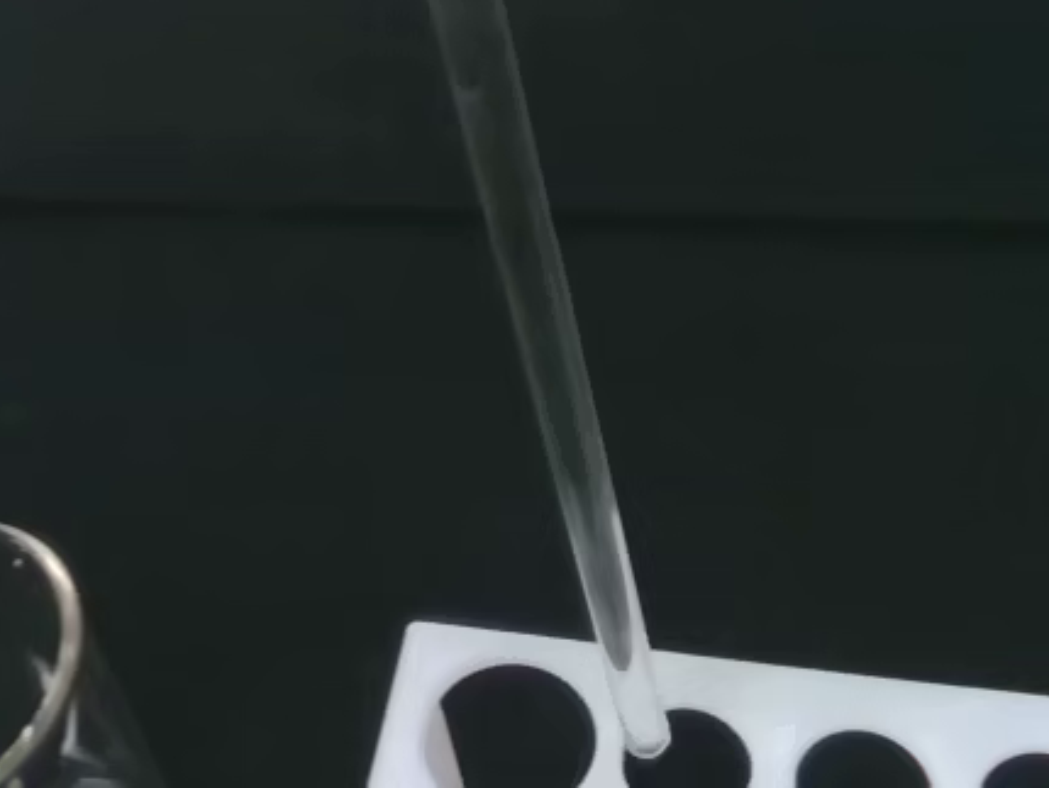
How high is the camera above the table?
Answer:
33.2 cm.
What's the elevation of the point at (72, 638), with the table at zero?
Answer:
9.6 cm.
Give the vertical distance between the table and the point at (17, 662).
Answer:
6.9 cm.
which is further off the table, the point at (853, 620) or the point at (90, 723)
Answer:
The point at (90, 723).
